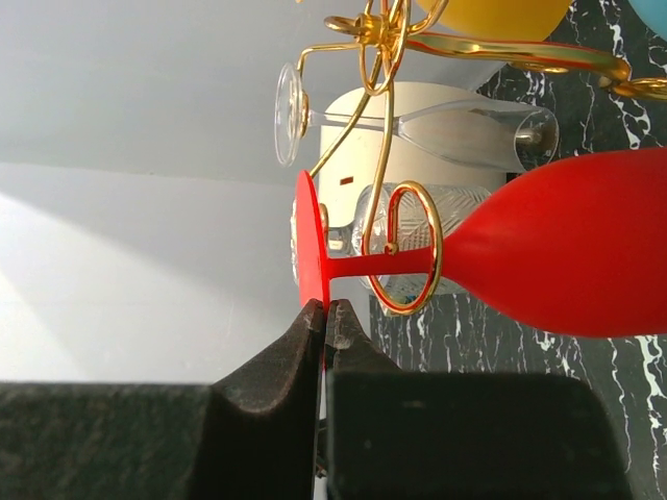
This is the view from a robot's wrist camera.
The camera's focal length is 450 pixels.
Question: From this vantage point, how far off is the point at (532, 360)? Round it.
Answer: 55 cm.

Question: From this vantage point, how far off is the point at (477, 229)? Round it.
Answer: 17 cm.

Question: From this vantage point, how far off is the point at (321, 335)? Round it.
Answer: 11 cm.

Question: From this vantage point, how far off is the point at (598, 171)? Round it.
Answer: 17 cm.

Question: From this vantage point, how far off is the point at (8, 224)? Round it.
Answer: 94 cm.

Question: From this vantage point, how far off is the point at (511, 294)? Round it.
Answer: 17 cm.

